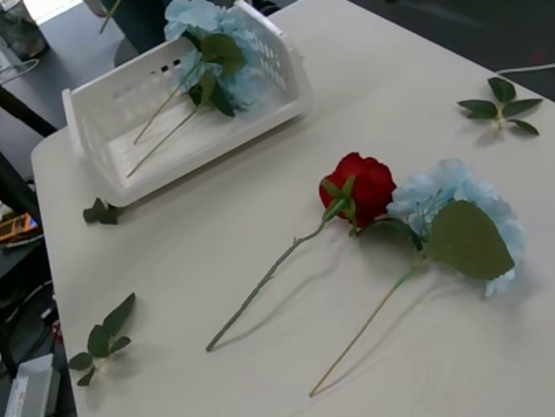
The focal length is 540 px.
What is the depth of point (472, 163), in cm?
69.2
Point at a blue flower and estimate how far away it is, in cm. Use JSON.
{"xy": [420, 199], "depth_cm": 59.2}
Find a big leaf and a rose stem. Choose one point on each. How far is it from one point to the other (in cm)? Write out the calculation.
Big leaf: pixel (467, 239), depth ≈ 52.4 cm
Rose stem: pixel (329, 214), depth ≈ 66.1 cm
Offset in the image plane ≈ 13.1 cm
Depth offset = 66.1 − 52.4 = 13.7 cm
Distance = √(offset in the image plane² + depth offset²) = √(13.1² + 13.7²) = 19.0 cm
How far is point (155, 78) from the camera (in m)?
0.992
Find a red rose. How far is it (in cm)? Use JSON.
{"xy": [372, 189], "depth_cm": 63.4}
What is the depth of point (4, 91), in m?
1.291
